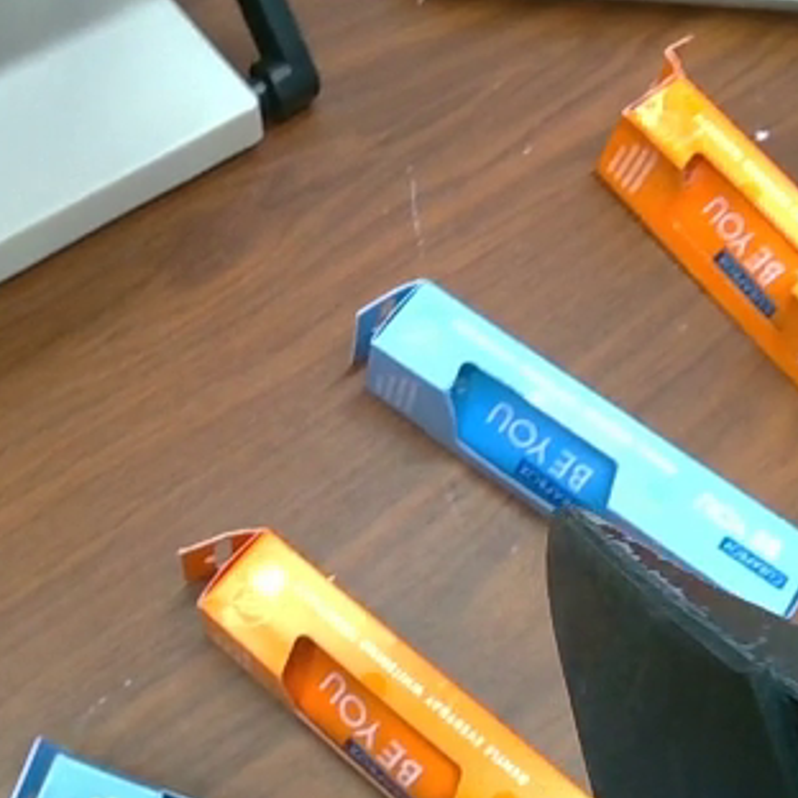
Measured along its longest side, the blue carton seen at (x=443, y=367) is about 0.169 m.
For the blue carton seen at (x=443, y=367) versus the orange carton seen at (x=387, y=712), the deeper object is the blue carton.
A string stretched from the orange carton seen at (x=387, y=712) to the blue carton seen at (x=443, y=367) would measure 0.114 m.
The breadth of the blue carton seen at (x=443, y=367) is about 0.043 m.
